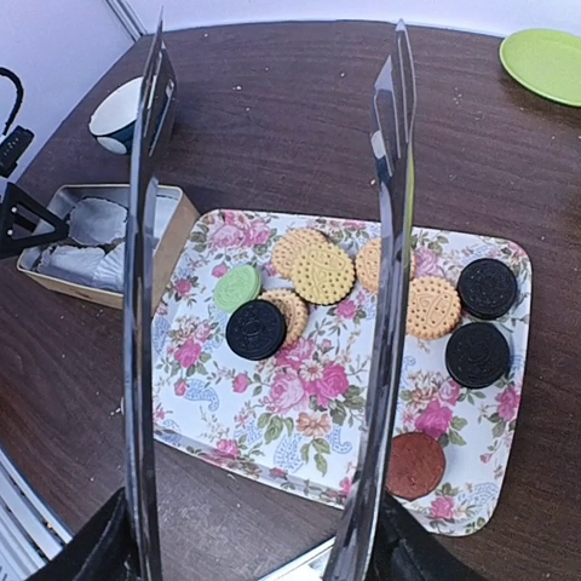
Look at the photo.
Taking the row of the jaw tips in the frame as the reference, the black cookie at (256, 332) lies above it.
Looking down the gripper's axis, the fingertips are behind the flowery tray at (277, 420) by 6.5 inches.
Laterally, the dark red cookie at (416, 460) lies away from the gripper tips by 4.2 inches to the right.
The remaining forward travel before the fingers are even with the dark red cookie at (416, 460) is 4.0 inches.
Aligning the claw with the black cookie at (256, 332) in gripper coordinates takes 0.2 inches to the right and 2.5 inches down.
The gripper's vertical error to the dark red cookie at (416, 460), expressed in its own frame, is 4.0 inches down.
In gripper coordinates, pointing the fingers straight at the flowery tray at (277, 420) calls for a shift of 0.9 inches to the right and 4.6 inches down.
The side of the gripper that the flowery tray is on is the right.
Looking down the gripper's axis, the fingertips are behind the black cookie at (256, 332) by 7.8 inches.
